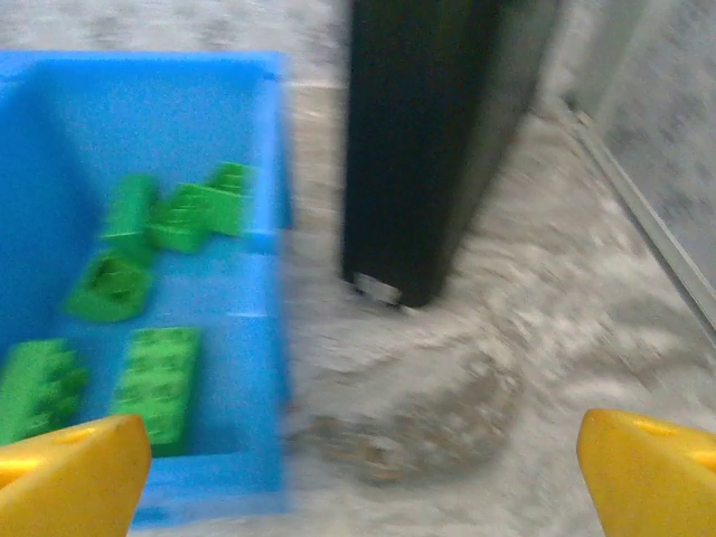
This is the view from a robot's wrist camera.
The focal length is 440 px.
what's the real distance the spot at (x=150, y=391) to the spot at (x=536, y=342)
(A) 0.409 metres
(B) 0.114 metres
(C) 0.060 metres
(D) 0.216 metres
(D) 0.216 metres
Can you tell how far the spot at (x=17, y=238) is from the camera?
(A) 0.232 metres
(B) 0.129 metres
(A) 0.232 metres
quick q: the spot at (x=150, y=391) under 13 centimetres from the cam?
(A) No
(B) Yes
(A) No
